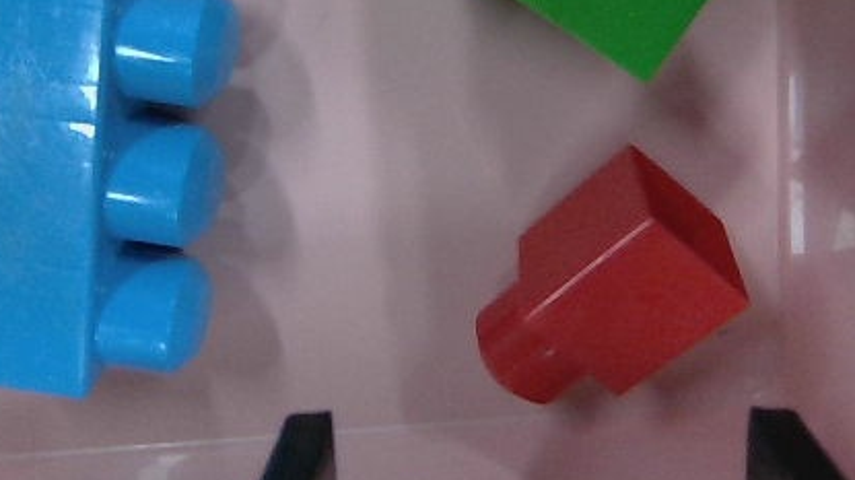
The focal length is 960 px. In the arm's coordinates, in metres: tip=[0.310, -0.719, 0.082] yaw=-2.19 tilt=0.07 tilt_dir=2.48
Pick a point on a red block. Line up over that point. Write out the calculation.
Red block: at (631, 275)
Where the gripper would land: (523, 336)
Offset right in the picture: about 0.022 m
Offset up in the picture: about 0.016 m
Picture right, in the arm's axes = (cos(yaw), sin(yaw)) = (cos(-2.19), sin(-2.19)) = (-0.580, -0.814)
Picture up, in the arm's axes = (-sin(yaw), cos(yaw)) = (0.814, -0.580)
Move = offset right * picture right + offset up * picture up = 0.022 * (-0.580, -0.814) + 0.016 * (0.814, -0.580) = (0.000, -0.027) m
New position = tip + move = (0.310, -0.719) + (0.000, -0.027) = (0.310, -0.746) m
Distance to move = sqrt(0.000^2 + (-0.027)^2) = 0.027 m
Lined up already (within 0.02 m)? 0.027 >= 0.02, so no
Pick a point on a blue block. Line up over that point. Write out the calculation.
Blue block: at (62, 192)
Where the gripper would land: (523, 336)
Offset right in the picture: about -0.093 m
Offset up in the picture: about 0.037 m
Picture right, in the arm's axes = (cos(yaw), sin(yaw)) = (cos(-2.19), sin(-2.19)) = (-0.580, -0.814)
Picture up, in the arm's axes = (-sin(yaw), cos(yaw)) = (0.814, -0.580)
Move = offset right * picture right + offset up * picture up = -0.093 * (-0.580, -0.814) + 0.037 * (0.814, -0.580) = (0.084, 0.054) m
New position = tip + move = (0.310, -0.719) + (0.084, 0.054) = (0.394, -0.665) m
Distance to move = sqrt(0.084^2 + 0.054^2) = 0.100 m
Lined up already (within 0.02 m)? 0.100 >= 0.02, so no
